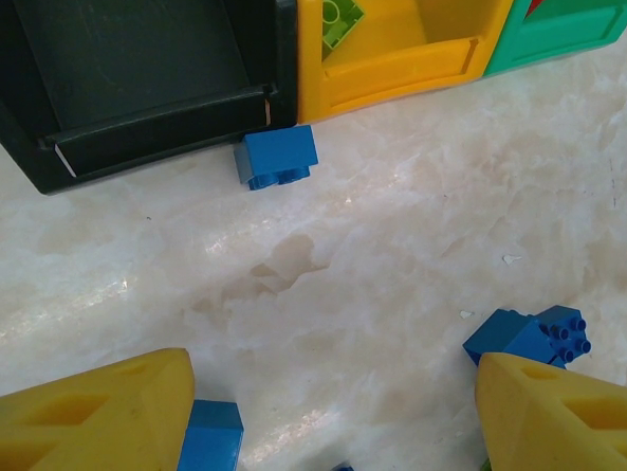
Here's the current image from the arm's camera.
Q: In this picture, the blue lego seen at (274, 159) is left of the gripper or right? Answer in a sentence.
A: To bring the tool in line with the blue lego seen at (274, 159), nudge it left.
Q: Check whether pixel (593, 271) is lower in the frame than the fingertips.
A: No.
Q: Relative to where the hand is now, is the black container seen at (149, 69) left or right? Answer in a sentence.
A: Relative to the gripper, the black container seen at (149, 69) is on the left.
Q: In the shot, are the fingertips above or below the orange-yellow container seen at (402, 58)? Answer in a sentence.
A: The fingertips appear below the orange-yellow container seen at (402, 58) in the shot.
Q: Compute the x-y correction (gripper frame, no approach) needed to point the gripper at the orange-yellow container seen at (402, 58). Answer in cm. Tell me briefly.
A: Move 3 centimetres right and 5 centimetres up.
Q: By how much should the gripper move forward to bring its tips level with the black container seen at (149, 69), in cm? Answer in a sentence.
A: Depth-wise, along the approach, the black container seen at (149, 69) lies in front of the fingers by 16 centimetres.
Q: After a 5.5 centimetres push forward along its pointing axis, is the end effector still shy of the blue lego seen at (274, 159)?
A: Yes.
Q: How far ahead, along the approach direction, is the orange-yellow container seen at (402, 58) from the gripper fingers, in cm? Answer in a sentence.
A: In the pointing direction, the distance still to close between the jaws and the orange-yellow container seen at (402, 58) is 16 centimetres.
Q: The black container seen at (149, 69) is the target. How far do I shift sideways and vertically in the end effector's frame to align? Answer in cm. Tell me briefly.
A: Move the gripper 10 centimetres left and 5 centimetres up.
